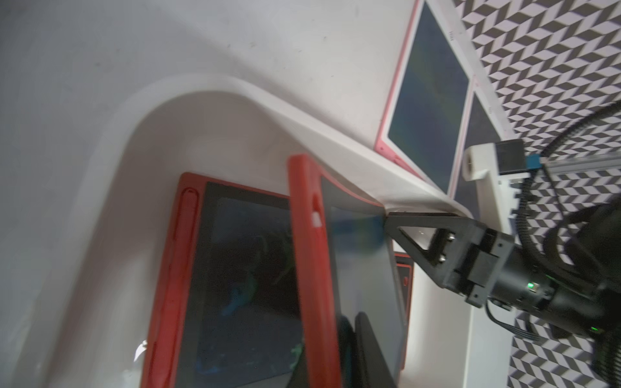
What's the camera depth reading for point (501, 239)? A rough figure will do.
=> 182 mm
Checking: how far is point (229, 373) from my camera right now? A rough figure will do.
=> 152 mm
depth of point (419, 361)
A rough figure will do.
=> 314 mm
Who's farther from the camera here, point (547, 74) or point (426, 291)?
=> point (547, 74)
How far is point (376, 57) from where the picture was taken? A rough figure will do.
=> 295 mm
